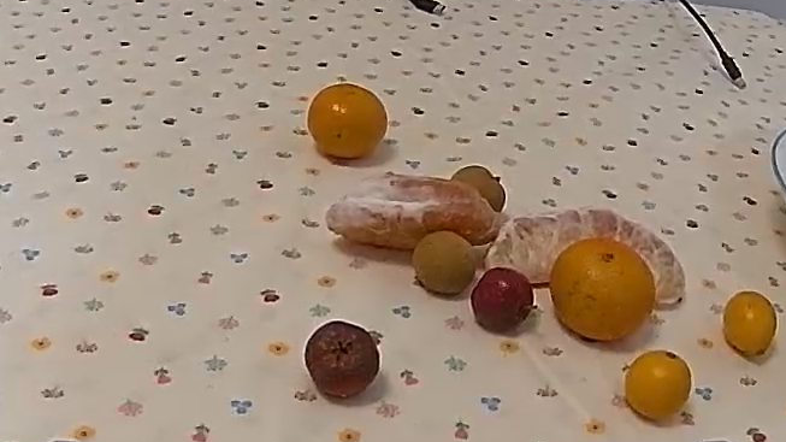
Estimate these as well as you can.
**Seen from the wrist camera, is moving the red fruit seen at (501, 299) toward the brown fruit seen at (341, 354) a move to the right or to the left?**
left

**Is the brown fruit seen at (341, 354) too wide for a parallel gripper with a 10 mm stroke? (yes/no)**
yes

